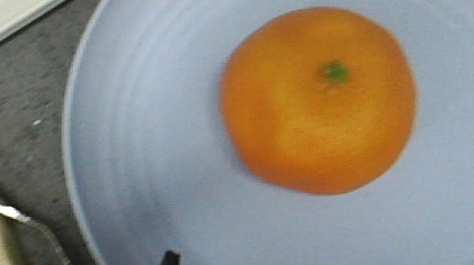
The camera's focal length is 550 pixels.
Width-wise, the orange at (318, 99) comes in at 69 mm.
